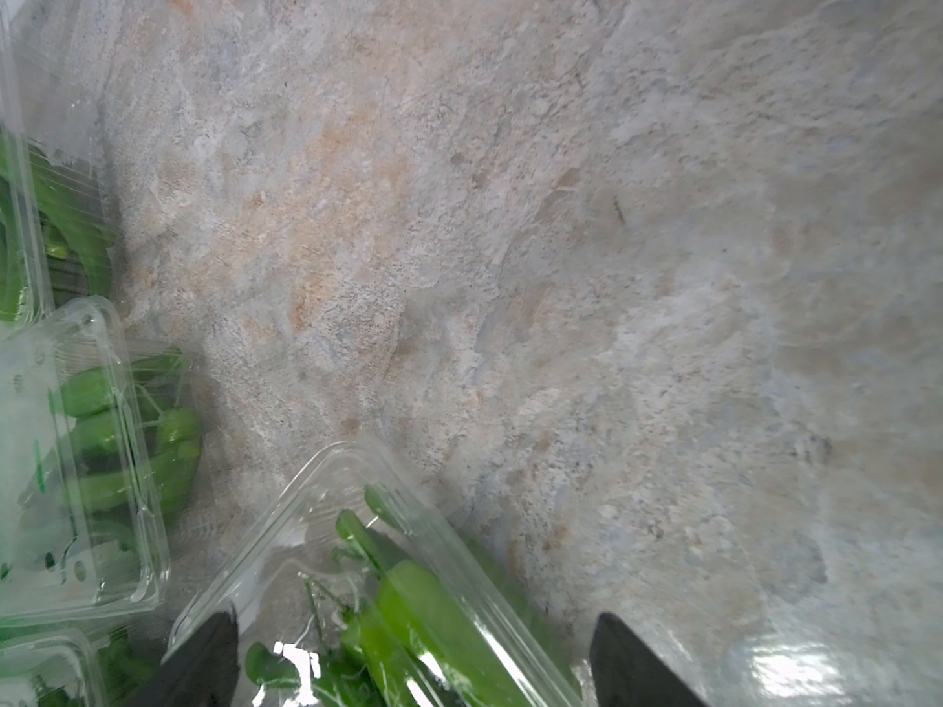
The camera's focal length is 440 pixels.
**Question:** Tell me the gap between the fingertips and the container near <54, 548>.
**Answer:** My estimate: 18.1 cm.

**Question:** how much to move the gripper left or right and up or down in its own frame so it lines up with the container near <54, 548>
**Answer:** You'd move 15.7 cm to the left and 5.2 cm down.

